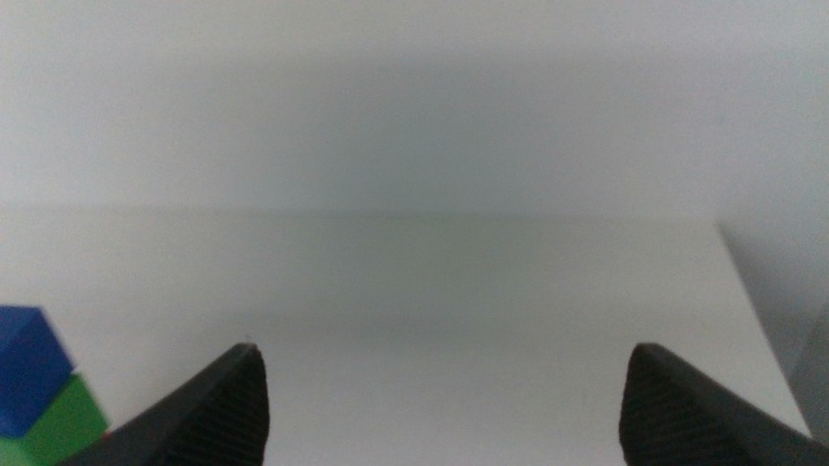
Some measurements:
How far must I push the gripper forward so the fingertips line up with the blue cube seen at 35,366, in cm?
approximately 17.7 cm

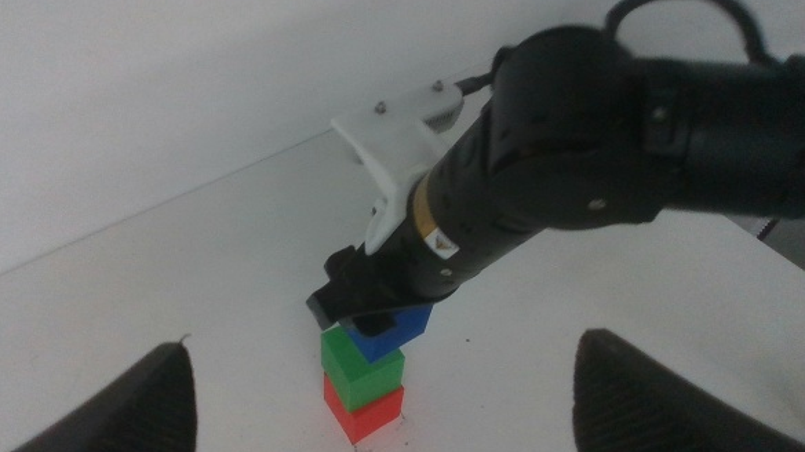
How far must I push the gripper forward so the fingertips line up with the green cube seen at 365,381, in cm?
approximately 30.6 cm

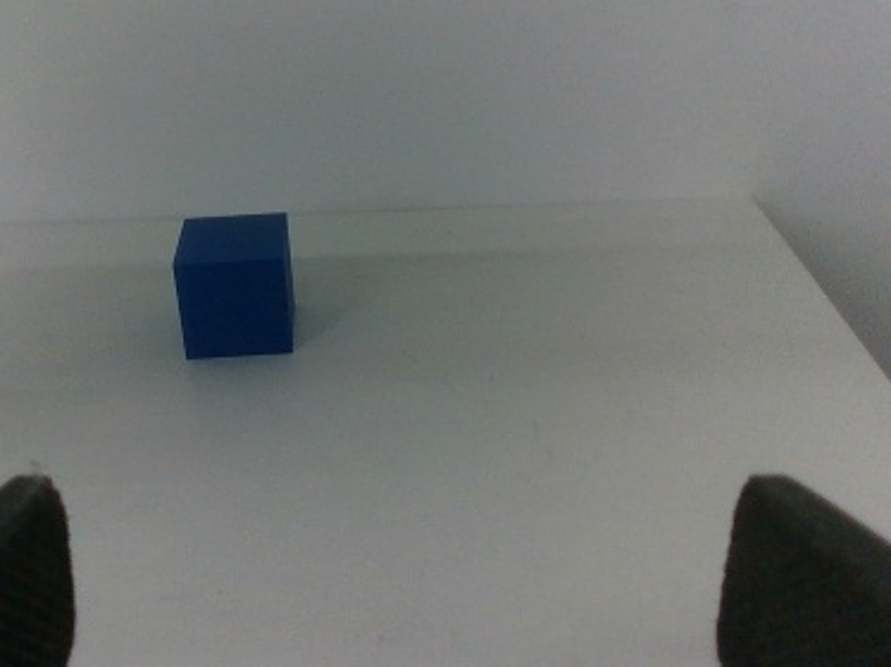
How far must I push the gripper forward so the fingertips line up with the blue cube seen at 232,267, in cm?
approximately 35.3 cm

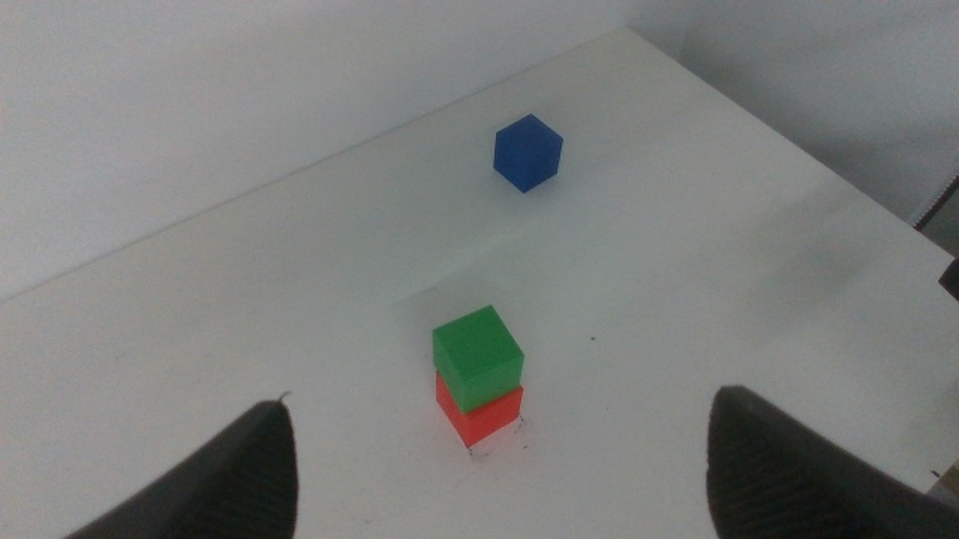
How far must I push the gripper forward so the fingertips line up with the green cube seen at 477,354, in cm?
approximately 33.0 cm

